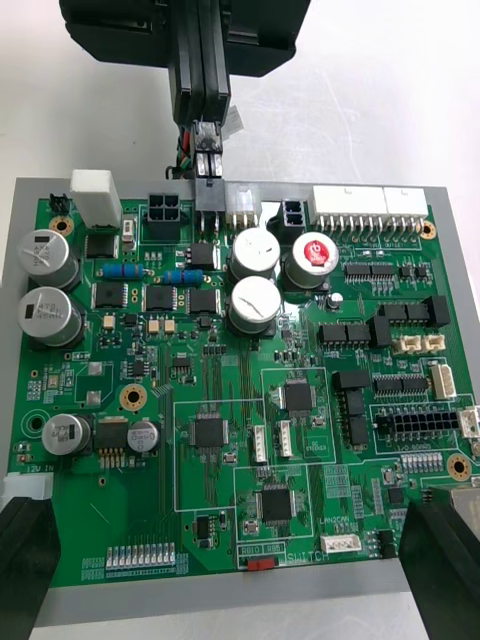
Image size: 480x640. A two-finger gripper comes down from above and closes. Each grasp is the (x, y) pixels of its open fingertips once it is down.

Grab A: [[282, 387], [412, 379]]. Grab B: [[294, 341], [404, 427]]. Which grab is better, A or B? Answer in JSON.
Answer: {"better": "A", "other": "slips"}

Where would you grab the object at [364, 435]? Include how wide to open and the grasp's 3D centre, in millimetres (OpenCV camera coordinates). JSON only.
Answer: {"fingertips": [[309, 388], [388, 380]], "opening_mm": 31, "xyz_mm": [43, 24, 148]}

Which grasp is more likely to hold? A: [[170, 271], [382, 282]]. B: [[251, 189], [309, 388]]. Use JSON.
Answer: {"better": "A", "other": "blocked"}

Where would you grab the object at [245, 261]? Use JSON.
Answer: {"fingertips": [[179, 330], [357, 236]]}

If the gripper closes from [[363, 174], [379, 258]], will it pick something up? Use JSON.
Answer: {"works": true}

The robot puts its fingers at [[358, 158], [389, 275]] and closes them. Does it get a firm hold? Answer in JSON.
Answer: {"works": true}

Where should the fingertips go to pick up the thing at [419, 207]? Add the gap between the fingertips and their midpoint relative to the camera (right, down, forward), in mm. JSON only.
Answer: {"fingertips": [[359, 173], [371, 259]], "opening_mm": 43, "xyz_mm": [57, -47, 171]}

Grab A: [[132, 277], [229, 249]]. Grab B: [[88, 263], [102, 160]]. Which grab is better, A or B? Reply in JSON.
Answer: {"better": "B", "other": "misses"}

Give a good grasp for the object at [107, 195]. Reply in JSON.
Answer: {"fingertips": [[53, 230], [150, 201]]}

